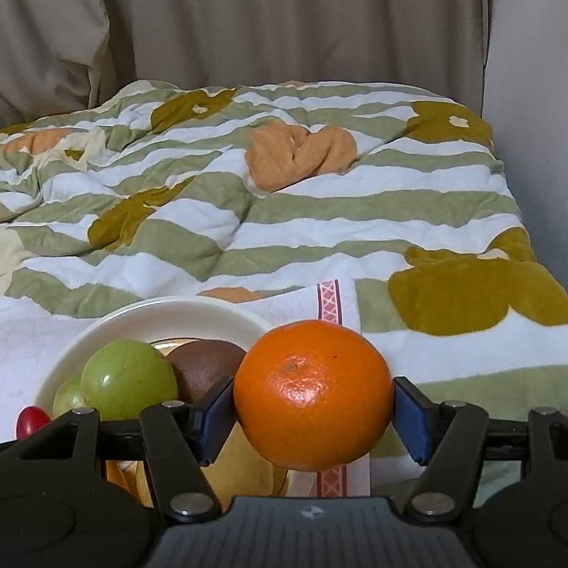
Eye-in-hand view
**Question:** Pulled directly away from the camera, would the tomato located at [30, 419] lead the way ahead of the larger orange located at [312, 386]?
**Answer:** Yes.

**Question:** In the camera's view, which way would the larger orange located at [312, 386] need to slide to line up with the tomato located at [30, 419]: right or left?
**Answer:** Left.

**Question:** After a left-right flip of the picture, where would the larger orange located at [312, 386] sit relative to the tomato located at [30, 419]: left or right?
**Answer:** Left.

